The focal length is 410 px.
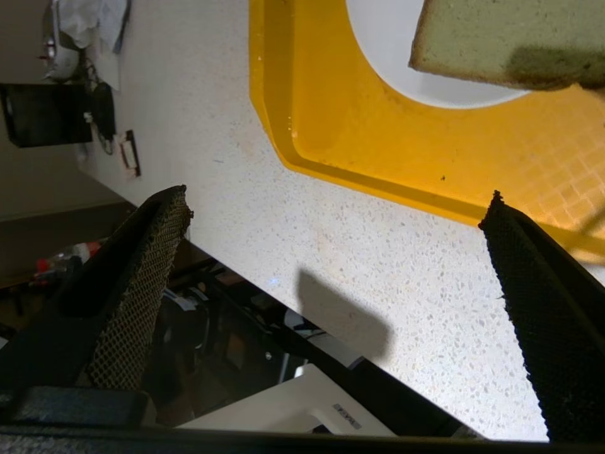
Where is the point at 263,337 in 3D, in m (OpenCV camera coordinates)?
(-0.059, 0.163, 0.594)

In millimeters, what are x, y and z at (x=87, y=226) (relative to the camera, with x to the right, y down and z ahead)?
(-1279, -5, 2376)

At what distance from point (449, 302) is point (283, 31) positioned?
28.6 cm

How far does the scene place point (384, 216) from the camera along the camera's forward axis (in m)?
0.353

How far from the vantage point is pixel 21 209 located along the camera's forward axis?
2.013 metres

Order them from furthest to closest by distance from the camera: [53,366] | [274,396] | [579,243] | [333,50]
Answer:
[274,396] → [333,50] → [579,243] → [53,366]

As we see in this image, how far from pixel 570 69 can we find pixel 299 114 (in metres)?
0.249

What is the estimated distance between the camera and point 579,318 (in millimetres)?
81

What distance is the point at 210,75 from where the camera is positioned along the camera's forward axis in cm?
51.6

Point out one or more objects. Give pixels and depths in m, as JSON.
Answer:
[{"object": "bread", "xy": [541, 38], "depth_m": 0.209}]

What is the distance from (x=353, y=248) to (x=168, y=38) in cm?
42.5

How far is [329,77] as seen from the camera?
364 mm

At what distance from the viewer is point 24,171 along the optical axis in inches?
77.61

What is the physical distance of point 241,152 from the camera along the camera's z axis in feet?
1.641

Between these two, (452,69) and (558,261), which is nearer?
(558,261)

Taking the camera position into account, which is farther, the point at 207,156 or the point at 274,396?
the point at 207,156

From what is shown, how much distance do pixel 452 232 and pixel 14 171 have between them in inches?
88.91

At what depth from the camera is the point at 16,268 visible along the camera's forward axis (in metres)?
2.236
